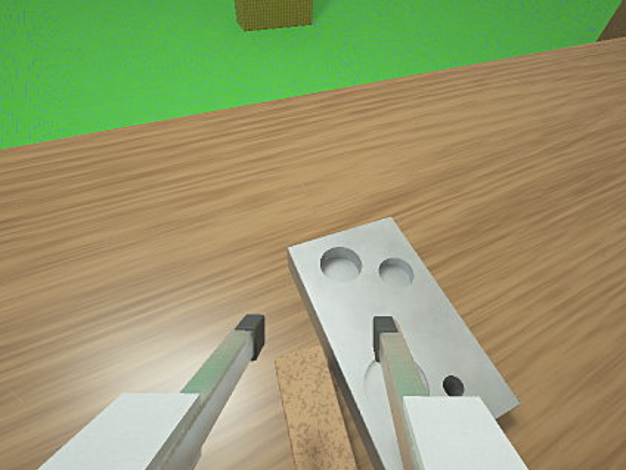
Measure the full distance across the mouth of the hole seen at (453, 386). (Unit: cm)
~1.6cm

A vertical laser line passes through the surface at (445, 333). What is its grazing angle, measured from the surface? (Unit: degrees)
~90 deg

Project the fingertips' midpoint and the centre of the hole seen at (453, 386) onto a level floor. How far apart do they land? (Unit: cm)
~10.4cm

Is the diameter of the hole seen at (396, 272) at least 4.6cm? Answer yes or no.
no

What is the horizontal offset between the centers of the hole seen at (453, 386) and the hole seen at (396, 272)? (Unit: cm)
~10.0cm

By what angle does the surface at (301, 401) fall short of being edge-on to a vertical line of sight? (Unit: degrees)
~90 deg

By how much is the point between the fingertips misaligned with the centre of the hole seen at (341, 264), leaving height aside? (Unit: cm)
~11.1cm

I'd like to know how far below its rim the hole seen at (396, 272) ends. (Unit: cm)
~1.3cm

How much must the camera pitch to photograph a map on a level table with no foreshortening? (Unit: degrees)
~38 deg

